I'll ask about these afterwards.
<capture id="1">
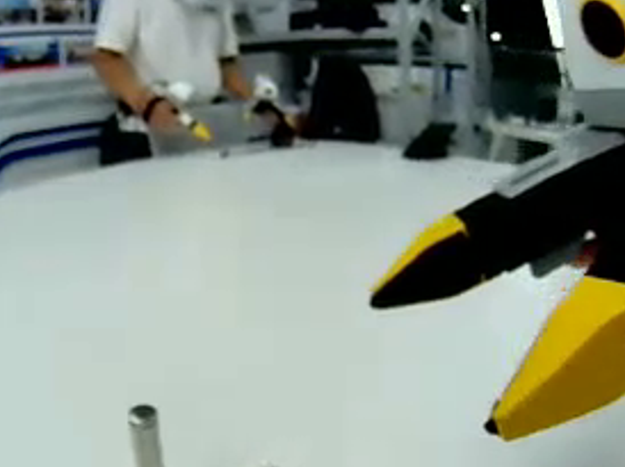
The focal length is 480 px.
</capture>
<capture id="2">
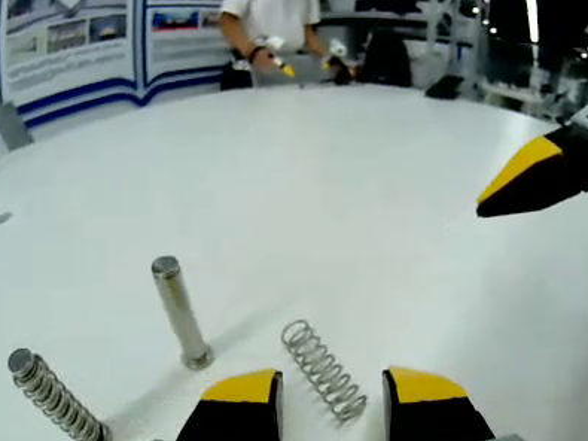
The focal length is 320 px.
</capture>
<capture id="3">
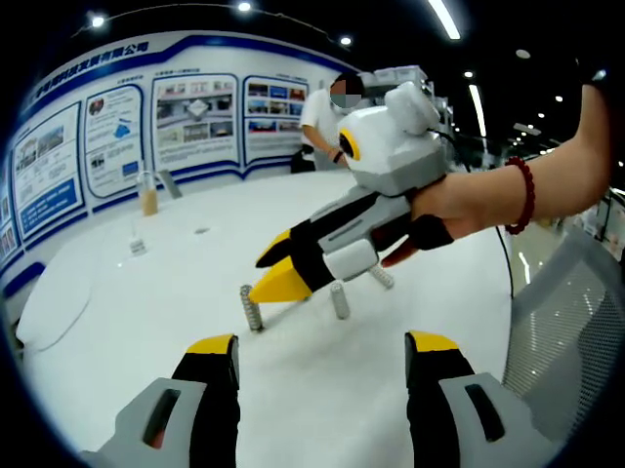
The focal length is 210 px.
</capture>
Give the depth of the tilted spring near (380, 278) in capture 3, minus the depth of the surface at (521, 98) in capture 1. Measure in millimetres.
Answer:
-4546 millimeters
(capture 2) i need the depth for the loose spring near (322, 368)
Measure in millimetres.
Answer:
About 129 millimeters
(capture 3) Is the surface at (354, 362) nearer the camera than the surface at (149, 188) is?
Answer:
Yep
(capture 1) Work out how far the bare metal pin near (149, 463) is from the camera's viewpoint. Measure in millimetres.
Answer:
About 165 millimeters
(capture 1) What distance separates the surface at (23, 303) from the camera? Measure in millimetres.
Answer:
About 377 millimeters
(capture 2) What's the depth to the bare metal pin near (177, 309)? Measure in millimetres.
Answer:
About 119 millimeters
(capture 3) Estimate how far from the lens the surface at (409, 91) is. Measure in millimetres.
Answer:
About 97 millimeters
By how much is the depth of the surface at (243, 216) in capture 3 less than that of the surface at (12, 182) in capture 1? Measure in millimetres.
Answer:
1458 millimeters
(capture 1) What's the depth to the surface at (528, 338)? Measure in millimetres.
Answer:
About 360 millimeters
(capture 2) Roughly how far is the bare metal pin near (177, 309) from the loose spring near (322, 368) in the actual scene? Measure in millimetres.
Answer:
About 67 millimeters
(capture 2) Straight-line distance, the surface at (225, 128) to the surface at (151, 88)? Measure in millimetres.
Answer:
About 1805 millimeters
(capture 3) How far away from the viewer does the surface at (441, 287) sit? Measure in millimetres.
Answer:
About 258 millimeters
